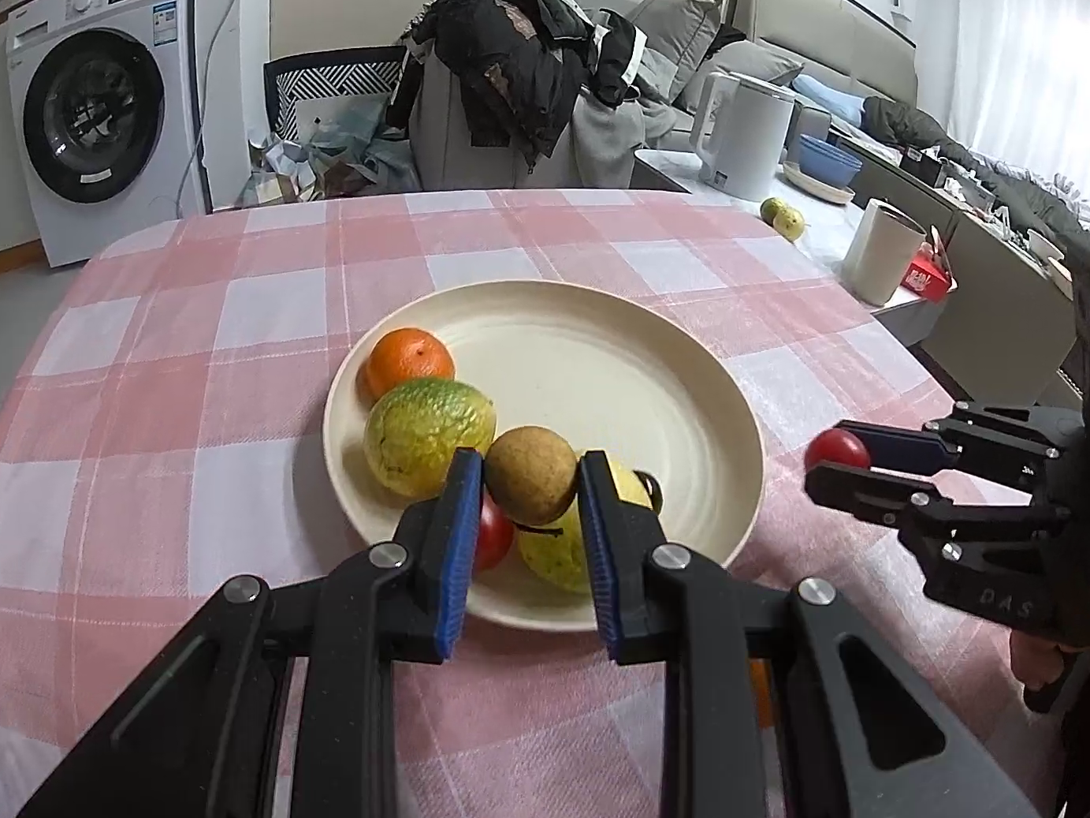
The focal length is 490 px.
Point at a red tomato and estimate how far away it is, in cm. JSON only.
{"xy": [488, 560], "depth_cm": 18.6}
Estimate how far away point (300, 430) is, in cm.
24.7
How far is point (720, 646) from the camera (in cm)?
5.4
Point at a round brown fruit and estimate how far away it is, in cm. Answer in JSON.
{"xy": [532, 464], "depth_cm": 11.6}
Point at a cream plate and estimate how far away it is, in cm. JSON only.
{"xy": [584, 364], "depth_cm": 31.8}
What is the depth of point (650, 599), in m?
0.072
